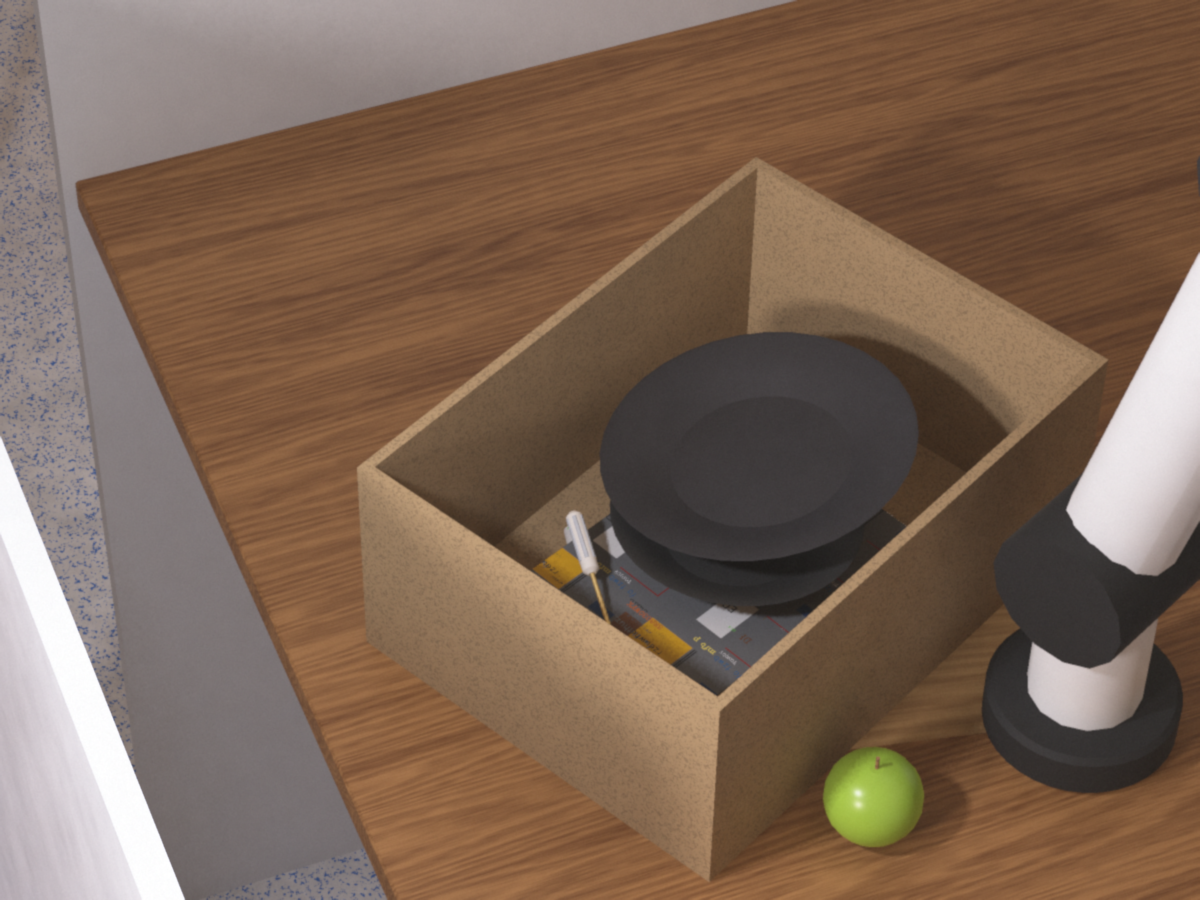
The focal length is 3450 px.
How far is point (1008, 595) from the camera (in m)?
2.165
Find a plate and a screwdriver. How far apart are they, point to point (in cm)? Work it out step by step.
Plate: pixel (758, 446), depth: about 230.5 cm
Screwdriver: pixel (585, 553), depth: about 225.5 cm
Offset across the image: about 13.5 cm
Depth offset = 230.5 - 225.5 = 5.0 cm
Total distance = sqrt(offset across the image^2 + depth offset^2) = sqrt(13.5^2 + 5.0^2) = 14.4 cm
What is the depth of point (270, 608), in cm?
233.7
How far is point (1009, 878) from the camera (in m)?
2.189
